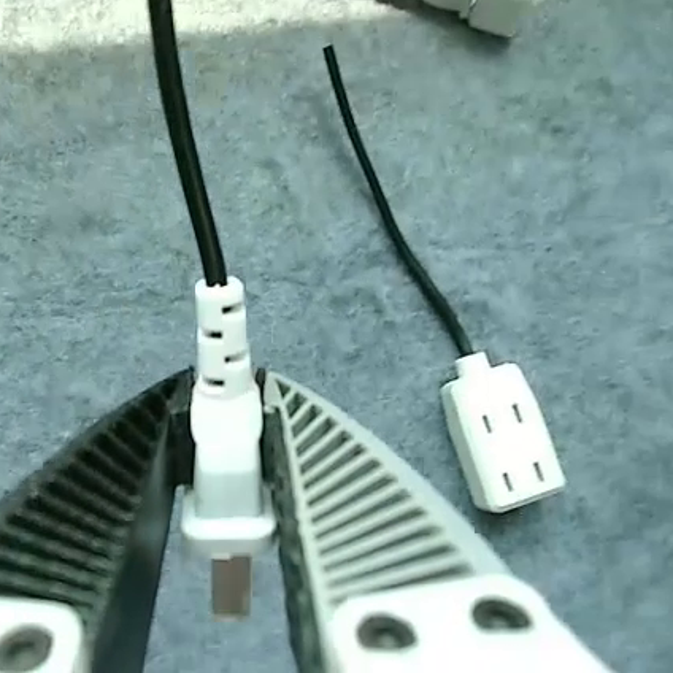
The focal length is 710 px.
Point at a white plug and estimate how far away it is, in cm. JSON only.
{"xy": [497, 430], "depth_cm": 26.3}
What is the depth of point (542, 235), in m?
0.291
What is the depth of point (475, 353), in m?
0.284
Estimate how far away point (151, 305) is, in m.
0.279
